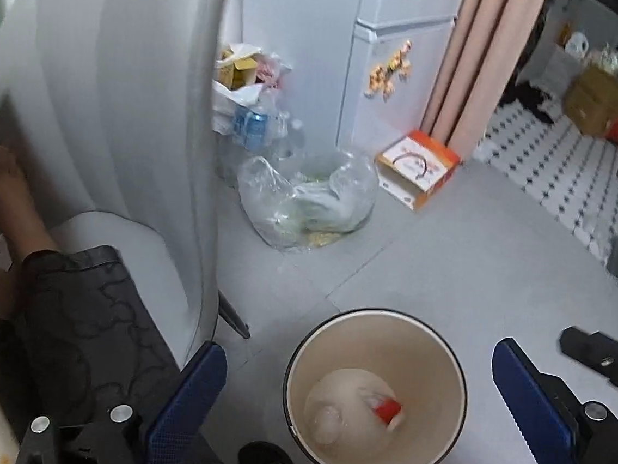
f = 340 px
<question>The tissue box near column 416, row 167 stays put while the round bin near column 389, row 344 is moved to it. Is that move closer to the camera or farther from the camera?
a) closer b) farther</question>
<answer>b</answer>
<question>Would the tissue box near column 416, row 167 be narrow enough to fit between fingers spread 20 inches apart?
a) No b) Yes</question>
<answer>b</answer>
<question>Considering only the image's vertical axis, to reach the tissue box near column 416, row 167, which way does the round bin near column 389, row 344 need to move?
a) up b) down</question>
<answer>a</answer>
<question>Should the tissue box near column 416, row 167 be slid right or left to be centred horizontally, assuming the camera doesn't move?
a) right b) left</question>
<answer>b</answer>
